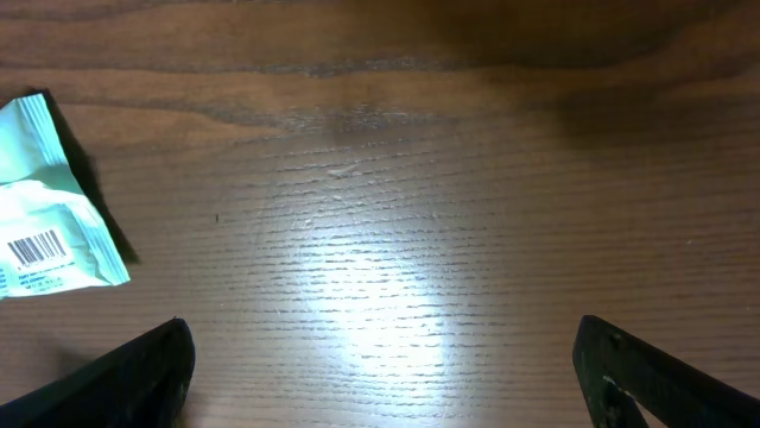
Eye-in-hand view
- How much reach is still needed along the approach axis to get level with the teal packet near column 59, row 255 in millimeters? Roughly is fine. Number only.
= 72
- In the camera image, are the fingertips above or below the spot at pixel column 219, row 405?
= above
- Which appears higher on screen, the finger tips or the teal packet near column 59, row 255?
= the teal packet near column 59, row 255
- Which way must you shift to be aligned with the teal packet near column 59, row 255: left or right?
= left
